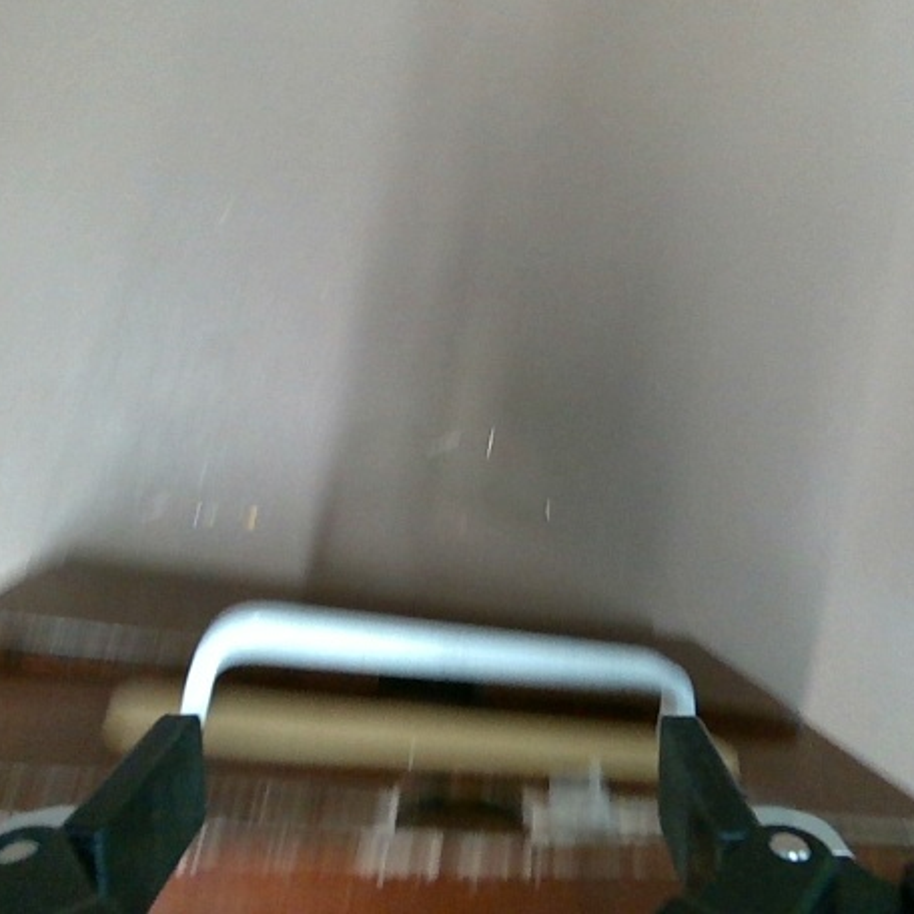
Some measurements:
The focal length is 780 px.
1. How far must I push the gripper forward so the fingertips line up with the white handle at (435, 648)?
0.078 metres ahead.
